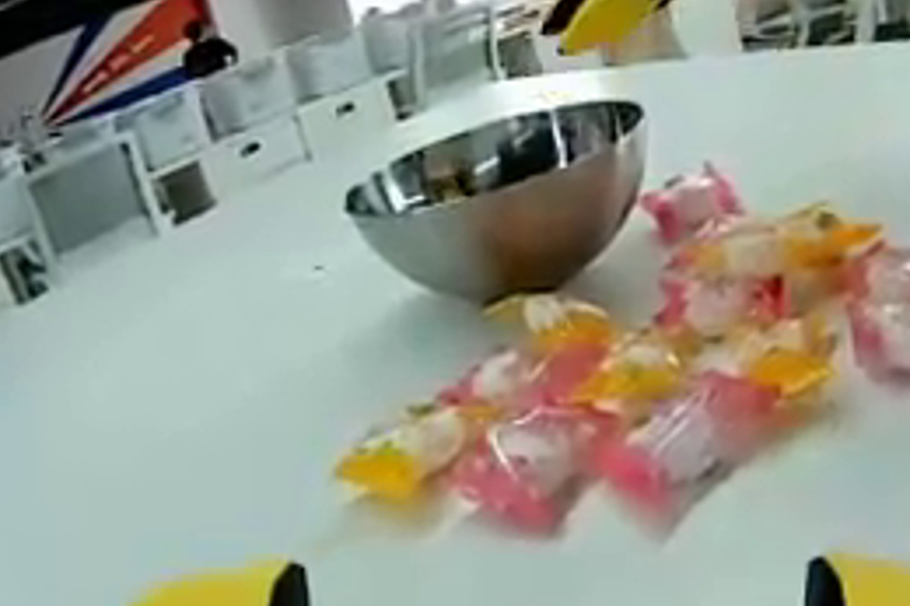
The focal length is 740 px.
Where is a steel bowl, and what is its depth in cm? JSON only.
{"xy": [498, 211], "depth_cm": 37.9}
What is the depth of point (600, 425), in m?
0.286
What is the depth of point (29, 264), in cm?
197.3
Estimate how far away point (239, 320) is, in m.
0.580
